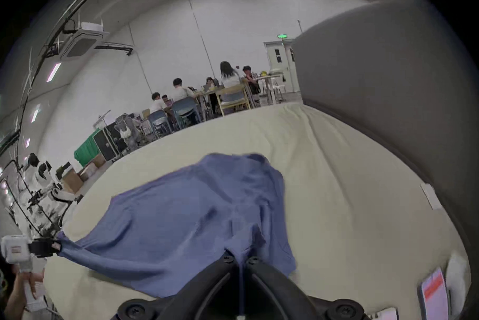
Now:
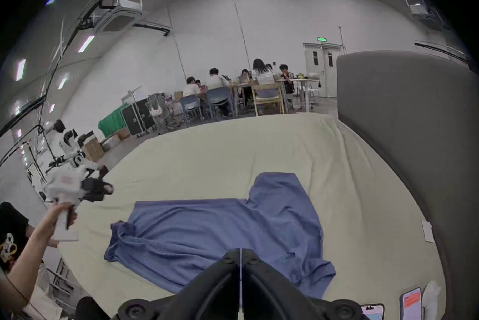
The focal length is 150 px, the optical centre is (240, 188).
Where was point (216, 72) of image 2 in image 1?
[179, 83]
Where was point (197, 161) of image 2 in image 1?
[154, 171]
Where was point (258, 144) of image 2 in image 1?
[215, 142]
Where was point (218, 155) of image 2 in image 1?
[175, 160]
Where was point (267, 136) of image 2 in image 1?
[226, 133]
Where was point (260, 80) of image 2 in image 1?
[225, 84]
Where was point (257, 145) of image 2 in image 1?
[214, 143]
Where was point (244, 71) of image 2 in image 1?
[209, 79]
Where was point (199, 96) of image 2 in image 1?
[166, 111]
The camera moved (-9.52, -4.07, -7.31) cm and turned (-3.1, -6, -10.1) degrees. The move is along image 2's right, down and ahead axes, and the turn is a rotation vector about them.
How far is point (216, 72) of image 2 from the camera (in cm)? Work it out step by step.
In image 1: (179, 83)
Lens distortion: too large to triangulate
Depth ~ 257.2 cm
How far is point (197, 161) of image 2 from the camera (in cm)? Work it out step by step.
In image 1: (154, 171)
Lens distortion: too large to triangulate
Depth ~ 73.8 cm
